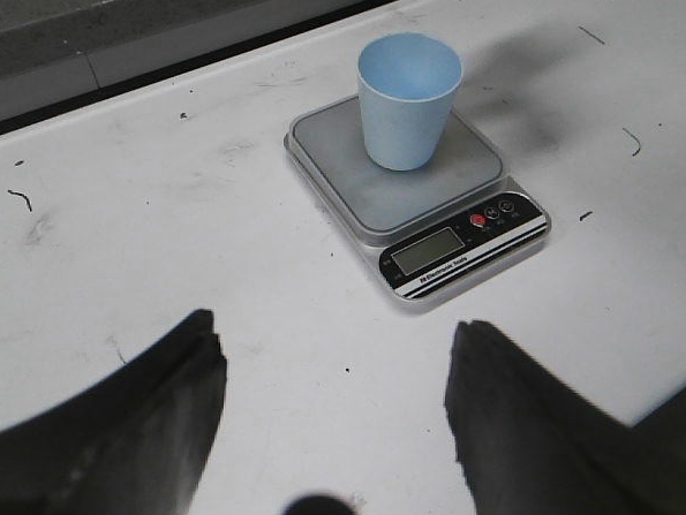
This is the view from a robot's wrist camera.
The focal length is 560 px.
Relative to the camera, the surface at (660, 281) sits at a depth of 434mm.
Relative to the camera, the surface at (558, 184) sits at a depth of 489mm.
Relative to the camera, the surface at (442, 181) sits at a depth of 443mm.
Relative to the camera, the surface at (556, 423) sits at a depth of 80mm.
